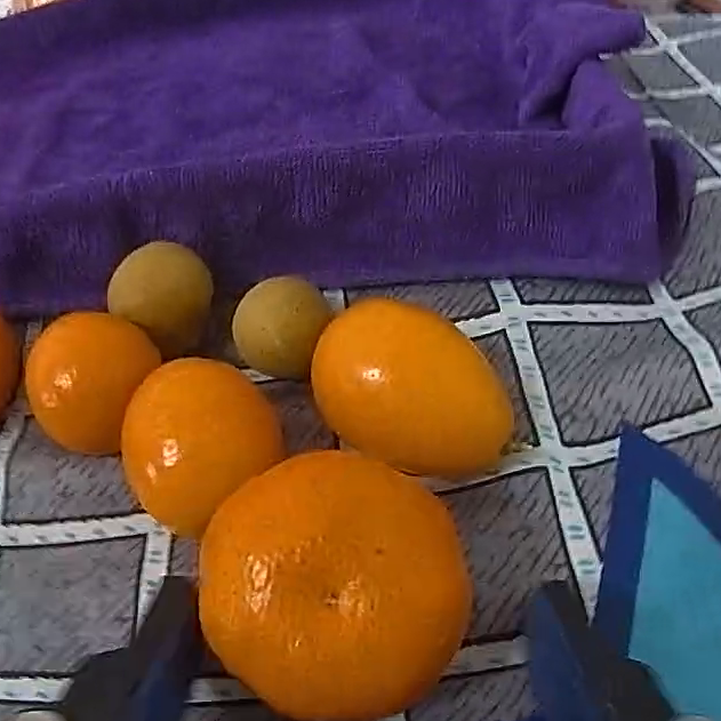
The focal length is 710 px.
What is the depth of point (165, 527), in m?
0.13
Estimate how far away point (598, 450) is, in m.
0.14
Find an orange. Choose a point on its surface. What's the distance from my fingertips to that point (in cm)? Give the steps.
Where the fingertips would meet: pixel (367, 609), depth: about 12.9 cm
Orange: pixel (333, 573), depth: about 9.6 cm
Forward = object depth - fingertip depth = 9.6 - 12.9 = -3.3 cm
Right of the fingertips: about -0.5 cm
Down from the fingertips: about -1.5 cm
Distance = sqrt(forward^2 + right^2 + down^2) = sqrt((-3.3)^2 + (-0.5)^2 + (-1.5)^2) = 3.7 cm
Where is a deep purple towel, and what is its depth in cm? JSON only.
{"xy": [390, 113], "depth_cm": 22.3}
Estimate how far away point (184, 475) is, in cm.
12.5
